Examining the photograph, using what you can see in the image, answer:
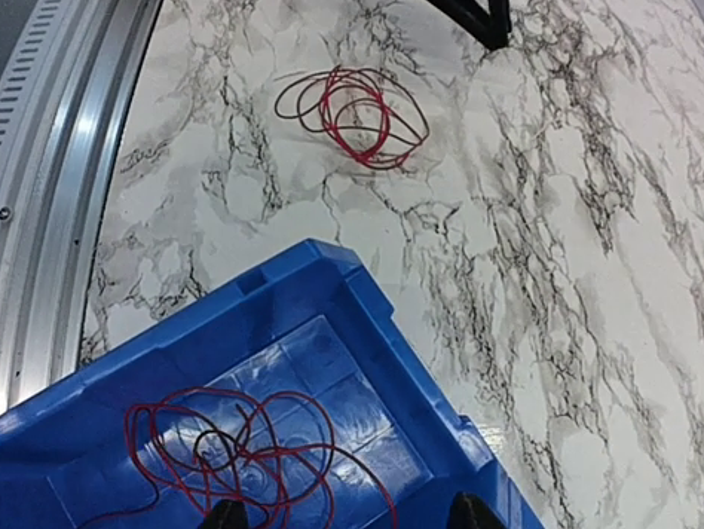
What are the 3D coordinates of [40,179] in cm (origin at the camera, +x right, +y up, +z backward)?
(-22.6, 6.2, -32.2)

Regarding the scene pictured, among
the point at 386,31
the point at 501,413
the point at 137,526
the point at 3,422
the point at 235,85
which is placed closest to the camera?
the point at 3,422

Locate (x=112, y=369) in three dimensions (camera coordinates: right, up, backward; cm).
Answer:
(-9.3, -4.1, -18.2)

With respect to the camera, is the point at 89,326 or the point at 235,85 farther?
the point at 235,85

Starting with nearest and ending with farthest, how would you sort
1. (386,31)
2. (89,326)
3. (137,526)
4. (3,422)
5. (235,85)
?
1. (3,422)
2. (137,526)
3. (89,326)
4. (235,85)
5. (386,31)

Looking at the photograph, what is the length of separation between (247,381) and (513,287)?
0.195 meters

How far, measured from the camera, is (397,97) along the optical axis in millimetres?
399

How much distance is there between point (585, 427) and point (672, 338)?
121 millimetres

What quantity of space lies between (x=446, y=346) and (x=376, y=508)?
11.4 cm

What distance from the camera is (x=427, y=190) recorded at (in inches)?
14.60

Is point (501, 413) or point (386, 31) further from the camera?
point (386, 31)

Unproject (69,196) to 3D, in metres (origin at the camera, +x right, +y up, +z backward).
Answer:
(-0.199, 0.048, -0.322)

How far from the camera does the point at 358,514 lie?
279 mm

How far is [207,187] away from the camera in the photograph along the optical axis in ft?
1.118

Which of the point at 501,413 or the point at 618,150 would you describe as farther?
the point at 618,150

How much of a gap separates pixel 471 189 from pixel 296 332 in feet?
0.565

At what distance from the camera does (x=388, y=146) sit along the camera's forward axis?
14.92 inches

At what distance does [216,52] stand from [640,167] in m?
0.395

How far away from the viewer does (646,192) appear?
16.46 inches

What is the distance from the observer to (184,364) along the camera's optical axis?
0.765 feet

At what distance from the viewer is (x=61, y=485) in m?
0.249

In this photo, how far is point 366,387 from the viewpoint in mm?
308

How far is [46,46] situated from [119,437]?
332 millimetres
